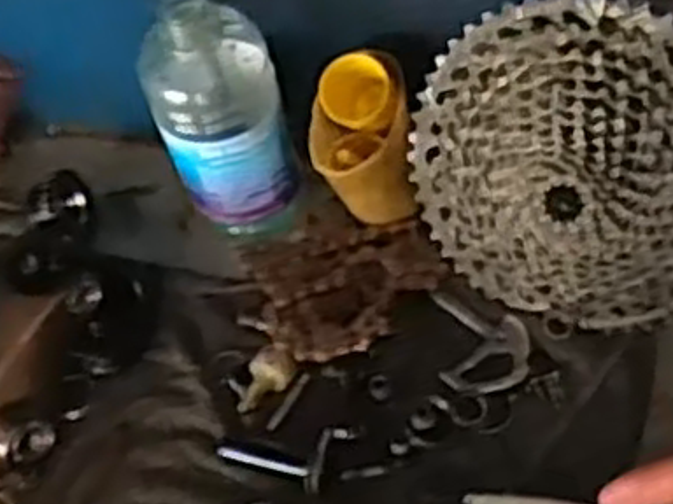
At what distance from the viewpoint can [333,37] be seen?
0.686 metres

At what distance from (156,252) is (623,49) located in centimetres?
32.6

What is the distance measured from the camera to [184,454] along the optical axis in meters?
0.670

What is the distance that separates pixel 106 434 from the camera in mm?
683

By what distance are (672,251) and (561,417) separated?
0.117m

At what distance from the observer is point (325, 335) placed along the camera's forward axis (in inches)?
26.07

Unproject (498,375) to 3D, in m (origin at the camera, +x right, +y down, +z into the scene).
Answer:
(0.096, 0.073, 0.667)

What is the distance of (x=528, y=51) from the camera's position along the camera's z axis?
61.6 centimetres

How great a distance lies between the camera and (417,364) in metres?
0.672

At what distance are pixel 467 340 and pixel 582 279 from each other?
0.080 meters

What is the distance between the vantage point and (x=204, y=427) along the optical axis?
2.207 feet

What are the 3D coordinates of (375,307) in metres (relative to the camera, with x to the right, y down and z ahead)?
(0.025, 0.033, 0.683)

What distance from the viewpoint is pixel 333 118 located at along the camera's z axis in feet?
2.230

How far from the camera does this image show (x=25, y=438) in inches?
26.20

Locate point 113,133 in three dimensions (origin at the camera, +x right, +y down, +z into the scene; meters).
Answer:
(-0.142, -0.076, 0.792)

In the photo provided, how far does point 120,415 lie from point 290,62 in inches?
8.99
